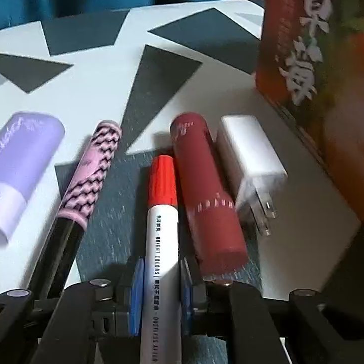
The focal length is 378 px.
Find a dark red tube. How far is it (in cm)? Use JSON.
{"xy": [208, 200], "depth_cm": 16.5}
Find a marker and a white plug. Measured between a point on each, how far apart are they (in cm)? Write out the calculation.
Marker: at (163, 240), depth ≈ 15.0 cm
White plug: at (250, 165), depth ≈ 16.6 cm
Difference in the image plane ≈ 5.0 cm
Depth difference = 16.6 − 15.0 = 1.6 cm
Total distance = √(difference in the image plane² + depth difference²) = √(5.0² + 1.6²) = 5.2 cm
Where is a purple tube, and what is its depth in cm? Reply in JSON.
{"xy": [7, 180], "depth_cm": 17.5}
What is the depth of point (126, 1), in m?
0.41
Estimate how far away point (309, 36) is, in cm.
19.1
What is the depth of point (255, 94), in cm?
26.7
